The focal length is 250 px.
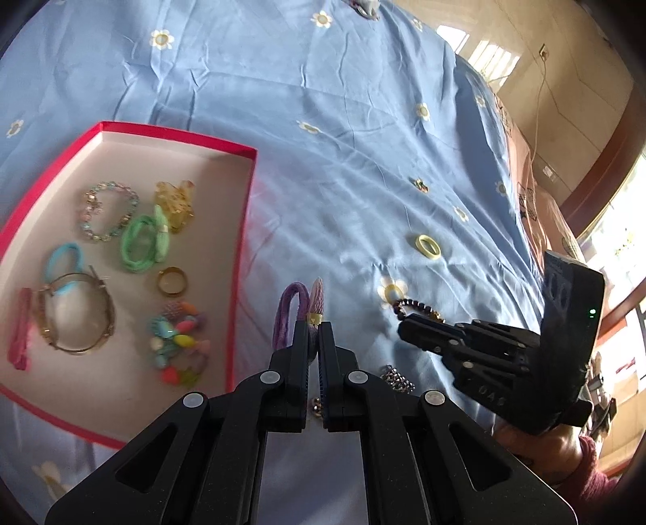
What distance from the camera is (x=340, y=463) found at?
0.392 ft

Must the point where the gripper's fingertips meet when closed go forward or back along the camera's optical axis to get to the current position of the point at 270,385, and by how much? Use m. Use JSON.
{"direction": "back", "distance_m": 0.058}

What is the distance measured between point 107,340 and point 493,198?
2.629 feet

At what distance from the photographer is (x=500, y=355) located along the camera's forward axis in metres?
0.154

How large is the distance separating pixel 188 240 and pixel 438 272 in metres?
0.274

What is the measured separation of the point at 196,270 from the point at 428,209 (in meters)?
0.334

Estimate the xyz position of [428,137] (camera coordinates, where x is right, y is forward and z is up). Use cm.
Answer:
(28.8, 50.2, 31.4)

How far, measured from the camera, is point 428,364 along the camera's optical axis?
187mm

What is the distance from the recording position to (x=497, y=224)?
1.740 feet

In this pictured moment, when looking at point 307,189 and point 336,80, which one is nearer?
point 307,189

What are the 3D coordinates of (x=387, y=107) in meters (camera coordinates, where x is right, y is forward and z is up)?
(0.170, 0.457, 0.353)

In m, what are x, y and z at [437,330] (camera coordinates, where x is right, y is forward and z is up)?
(0.097, 0.170, -0.051)

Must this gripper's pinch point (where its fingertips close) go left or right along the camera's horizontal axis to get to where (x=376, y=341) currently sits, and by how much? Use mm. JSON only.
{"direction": "right", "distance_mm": 53}

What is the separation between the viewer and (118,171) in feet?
0.600

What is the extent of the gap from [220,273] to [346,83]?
1.540 ft

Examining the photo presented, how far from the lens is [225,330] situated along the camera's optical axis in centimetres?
15.1

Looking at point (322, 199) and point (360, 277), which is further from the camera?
point (322, 199)

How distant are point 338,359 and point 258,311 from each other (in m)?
0.093

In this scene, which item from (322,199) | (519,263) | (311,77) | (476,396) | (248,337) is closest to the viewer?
(476,396)

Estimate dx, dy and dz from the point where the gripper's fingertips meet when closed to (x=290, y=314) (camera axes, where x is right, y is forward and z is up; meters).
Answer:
(-0.014, 0.038, 0.001)

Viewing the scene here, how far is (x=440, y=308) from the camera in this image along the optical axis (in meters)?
0.242

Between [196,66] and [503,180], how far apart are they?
789 millimetres

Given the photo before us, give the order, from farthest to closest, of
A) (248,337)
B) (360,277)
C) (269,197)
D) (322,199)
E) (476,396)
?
(322,199)
(269,197)
(360,277)
(248,337)
(476,396)

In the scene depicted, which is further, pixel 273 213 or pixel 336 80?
pixel 336 80

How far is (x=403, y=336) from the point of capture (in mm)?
187

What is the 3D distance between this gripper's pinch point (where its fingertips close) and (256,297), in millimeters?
62

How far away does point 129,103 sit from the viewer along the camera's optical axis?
250mm
